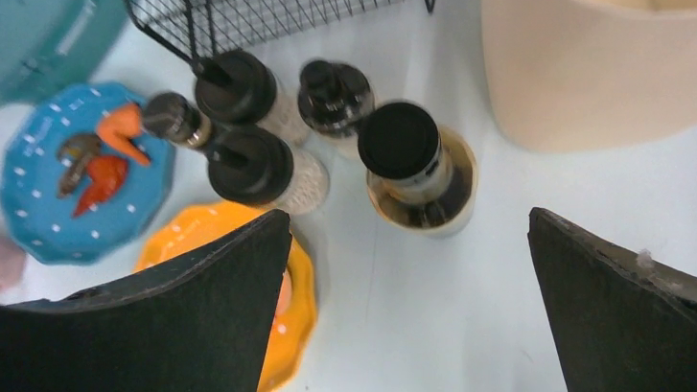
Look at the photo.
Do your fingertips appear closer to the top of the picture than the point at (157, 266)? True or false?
True.

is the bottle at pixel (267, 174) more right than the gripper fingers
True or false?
false

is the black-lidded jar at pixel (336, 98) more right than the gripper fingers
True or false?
false

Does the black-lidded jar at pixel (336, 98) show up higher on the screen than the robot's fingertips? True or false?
True.

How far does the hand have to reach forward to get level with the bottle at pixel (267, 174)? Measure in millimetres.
111mm in the pointing direction.

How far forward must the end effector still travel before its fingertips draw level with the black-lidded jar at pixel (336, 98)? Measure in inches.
Around 5.9in to go.

